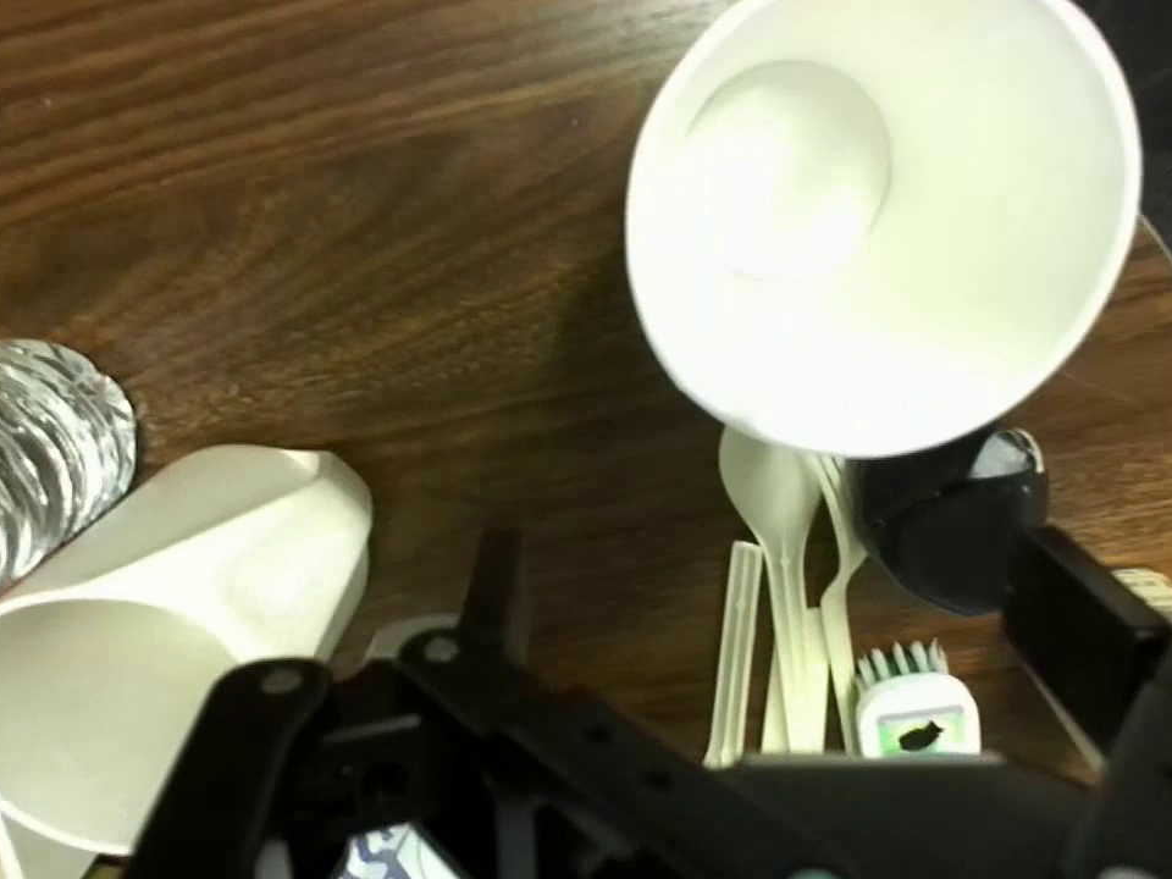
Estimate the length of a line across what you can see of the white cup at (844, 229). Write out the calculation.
True size ≈ 9.3 cm
Endpoints: (625, 229), (1134, 229)
Size in pixels = 1134 − 625 = 509 px
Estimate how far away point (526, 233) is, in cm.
27.1
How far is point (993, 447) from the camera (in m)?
0.240
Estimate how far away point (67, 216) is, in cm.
27.4
